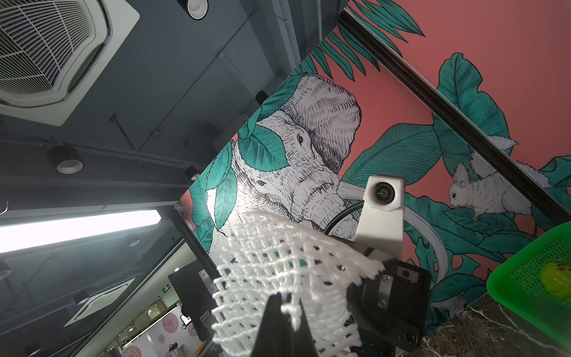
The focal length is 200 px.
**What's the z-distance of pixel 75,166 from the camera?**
148.7 cm

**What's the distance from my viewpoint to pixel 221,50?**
252.9 cm

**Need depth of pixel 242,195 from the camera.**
81.7 cm

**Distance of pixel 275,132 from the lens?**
78.0 cm

